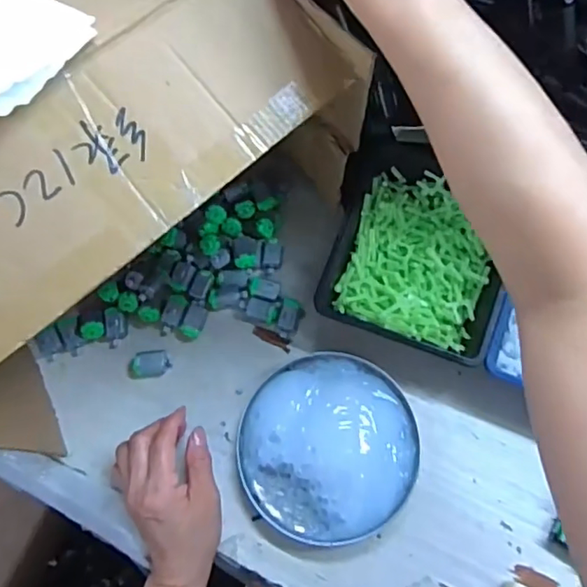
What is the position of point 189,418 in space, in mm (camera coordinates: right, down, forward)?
(-89, 106, 487)

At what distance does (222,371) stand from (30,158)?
0.826 ft

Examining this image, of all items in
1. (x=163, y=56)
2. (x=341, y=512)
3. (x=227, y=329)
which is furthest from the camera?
(x=227, y=329)

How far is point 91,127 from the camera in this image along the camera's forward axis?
32.2cm

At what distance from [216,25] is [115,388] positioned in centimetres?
31.1

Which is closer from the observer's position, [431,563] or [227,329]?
[431,563]

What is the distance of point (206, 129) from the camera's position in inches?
13.20

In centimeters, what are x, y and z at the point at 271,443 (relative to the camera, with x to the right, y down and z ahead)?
(-1.8, 12.0, 45.9)

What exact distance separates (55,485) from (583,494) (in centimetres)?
41.2

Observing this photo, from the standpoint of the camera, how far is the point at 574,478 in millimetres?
228

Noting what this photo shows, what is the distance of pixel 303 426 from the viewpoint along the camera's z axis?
45.2 centimetres

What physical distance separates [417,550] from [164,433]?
0.220 metres

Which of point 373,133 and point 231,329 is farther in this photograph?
point 231,329

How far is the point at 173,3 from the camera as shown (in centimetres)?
33.5

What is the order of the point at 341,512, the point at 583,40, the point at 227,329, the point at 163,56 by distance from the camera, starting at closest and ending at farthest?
the point at 163,56, the point at 583,40, the point at 341,512, the point at 227,329

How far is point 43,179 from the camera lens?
1.029 feet

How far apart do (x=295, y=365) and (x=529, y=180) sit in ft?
0.969

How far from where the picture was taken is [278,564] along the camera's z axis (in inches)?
17.64

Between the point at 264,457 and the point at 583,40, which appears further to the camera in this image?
the point at 264,457

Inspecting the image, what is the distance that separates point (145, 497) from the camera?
405 mm

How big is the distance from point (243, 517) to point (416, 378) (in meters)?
0.189

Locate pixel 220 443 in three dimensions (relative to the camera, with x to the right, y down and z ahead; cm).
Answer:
(-6.1, 12.5, 47.9)

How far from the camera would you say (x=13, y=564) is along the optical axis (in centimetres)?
79.5
